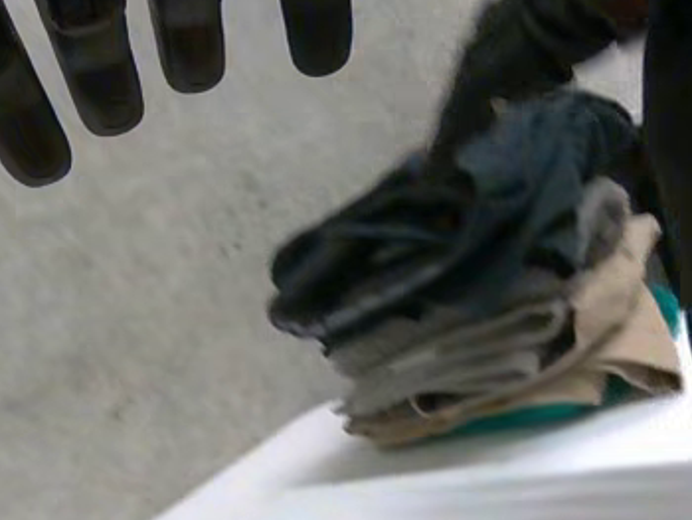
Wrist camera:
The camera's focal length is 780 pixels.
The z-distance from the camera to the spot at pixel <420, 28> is 131.0 cm.
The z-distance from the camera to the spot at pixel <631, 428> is 44.4 cm.
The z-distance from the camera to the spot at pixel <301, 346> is 92.1 cm.
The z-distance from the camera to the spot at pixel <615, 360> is 46.4 cm.
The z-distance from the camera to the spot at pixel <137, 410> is 74.0 cm.
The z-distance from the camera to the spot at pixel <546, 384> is 47.5 cm.
